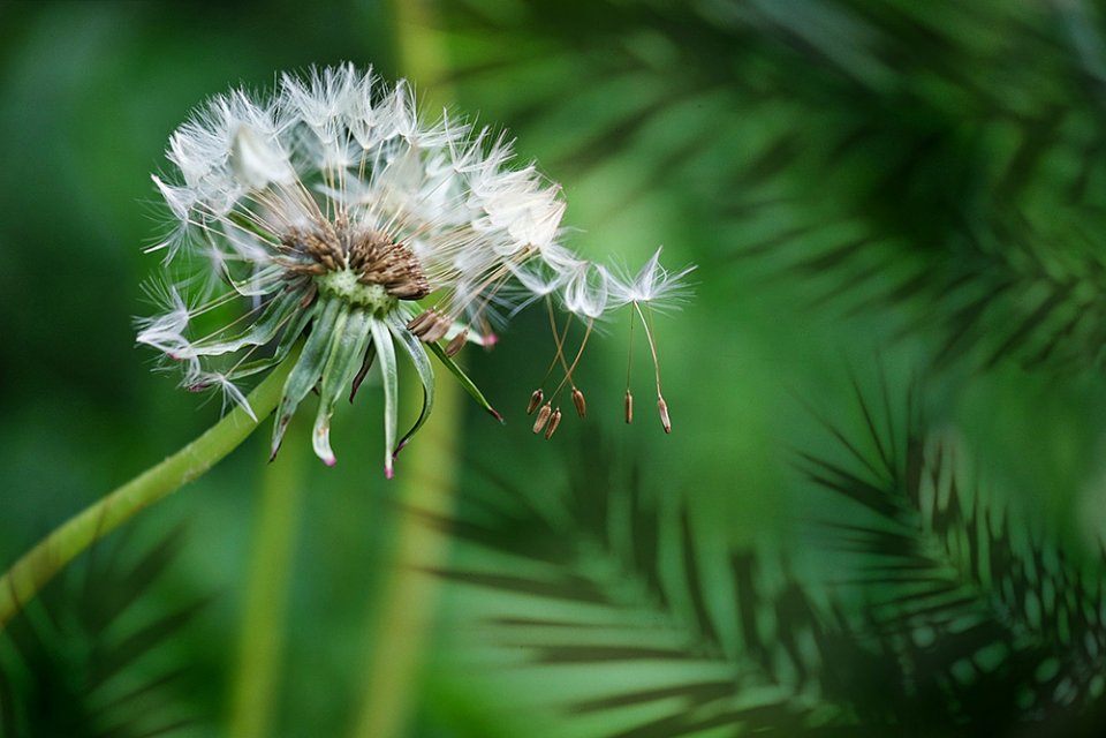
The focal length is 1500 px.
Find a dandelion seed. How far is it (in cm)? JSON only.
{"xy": [653, 299], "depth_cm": 13.2}
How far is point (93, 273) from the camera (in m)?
0.164
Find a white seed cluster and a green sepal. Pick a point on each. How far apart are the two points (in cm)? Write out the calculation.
White seed cluster: at (355, 231), depth ≈ 11.8 cm
Green sepal: at (388, 388), depth ≈ 11.3 cm
Difference in the image plane ≈ 1.3 cm
Depth difference = 11.8 − 11.3 = 0.5 cm
Total distance = √(difference in the image plane² + depth difference²) = √(1.3² + 0.5²) = 1.4 cm
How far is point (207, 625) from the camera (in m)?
0.164
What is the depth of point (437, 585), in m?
0.168
